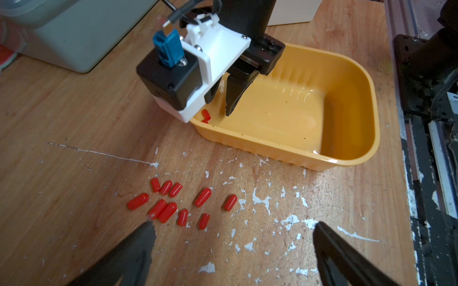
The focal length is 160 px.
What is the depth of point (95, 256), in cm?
18.6
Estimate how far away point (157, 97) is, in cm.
11.4
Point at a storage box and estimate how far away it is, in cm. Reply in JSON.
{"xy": [285, 150], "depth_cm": 18.4}
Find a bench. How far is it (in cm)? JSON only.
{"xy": [74, 111], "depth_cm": 26.7}
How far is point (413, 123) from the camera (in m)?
0.269
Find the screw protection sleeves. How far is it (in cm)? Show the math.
Location: (203, 196)
Opposite edges: (196, 205), (210, 189)
Size in the image = √((210 − 196)² + (205 − 189)²) = 21 px
Real size ≈ 2.6 cm
Distance from the camera = focal length × real size / size in the image = 160 × 2.6 / 21 = 19.8 cm
